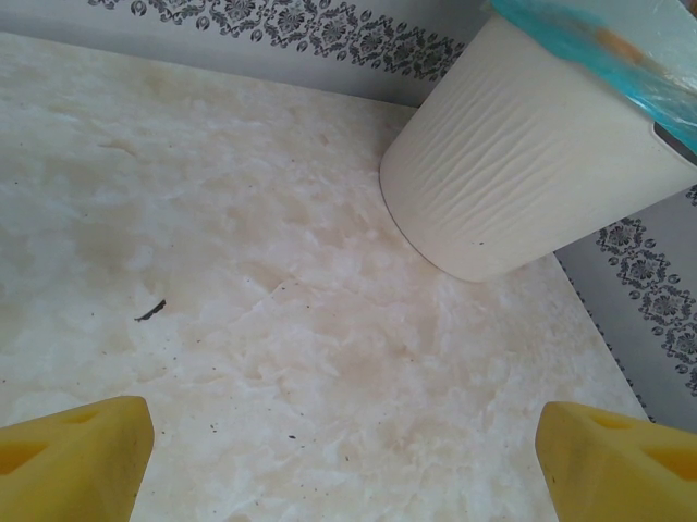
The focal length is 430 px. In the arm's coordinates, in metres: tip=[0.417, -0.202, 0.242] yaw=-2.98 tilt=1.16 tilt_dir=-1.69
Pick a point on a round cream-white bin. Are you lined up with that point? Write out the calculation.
Round cream-white bin: at (524, 154)
Going straight down, the gripper lands at: (139, 510)
Gap right in the image ≈ 0.212 m
Gap up in the image ≈ 0.266 m
Image right, in the arm's axes = (cos(yaw), sin(yaw)) = (cos(-2.98), sin(-2.98)) = (-0.987, -0.161)
Image up, in the arm's axes = (-sin(yaw), cos(yaw)) = (0.161, -0.987)
Move = gap right × image right + gap up × image up = 0.212 × (-0.987, -0.161) + 0.266 × (0.161, -0.987) = (-0.166, -0.297) m
Goal = tip + move = (0.417, -0.202) + (-0.166, -0.297) = (0.251, -0.499) m
Distance to move = √((-0.166)² + (-0.297)²) = 0.340 m
Lined up (within 0.02 m)? 0.340 ≥ 0.02, so no
